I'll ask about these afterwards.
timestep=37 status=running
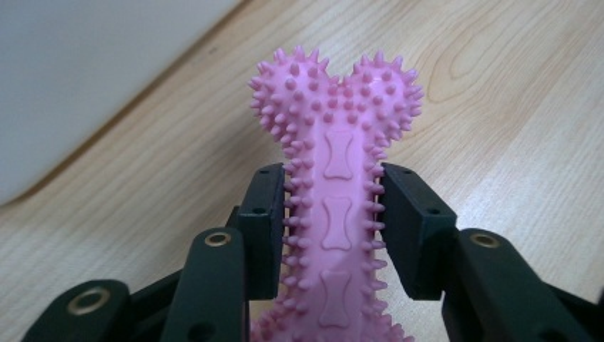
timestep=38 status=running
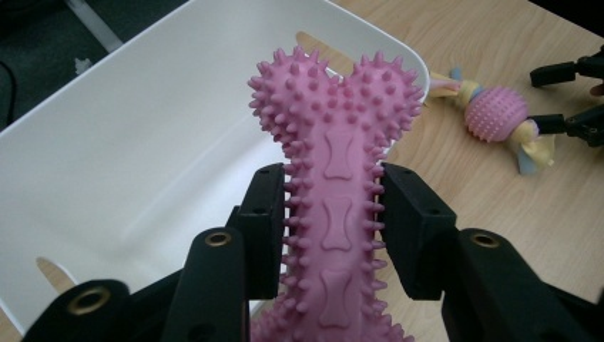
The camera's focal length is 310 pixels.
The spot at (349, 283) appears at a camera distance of 73 millimeters.
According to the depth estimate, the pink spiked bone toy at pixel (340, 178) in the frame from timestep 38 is 79 millimeters from the camera.
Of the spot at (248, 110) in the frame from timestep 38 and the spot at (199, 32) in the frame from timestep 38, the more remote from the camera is the spot at (248, 110) in the frame from timestep 38.
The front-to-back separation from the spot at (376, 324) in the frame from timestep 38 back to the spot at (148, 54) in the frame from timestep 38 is 153 millimeters.
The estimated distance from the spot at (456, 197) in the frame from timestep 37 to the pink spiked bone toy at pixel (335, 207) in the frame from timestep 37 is 105 millimeters.
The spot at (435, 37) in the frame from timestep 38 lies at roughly 414 millimeters from the camera.
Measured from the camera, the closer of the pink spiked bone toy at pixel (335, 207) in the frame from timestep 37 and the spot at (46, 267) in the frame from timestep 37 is the pink spiked bone toy at pixel (335, 207) in the frame from timestep 37.
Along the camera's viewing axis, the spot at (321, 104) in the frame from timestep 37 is 81 millimeters out.
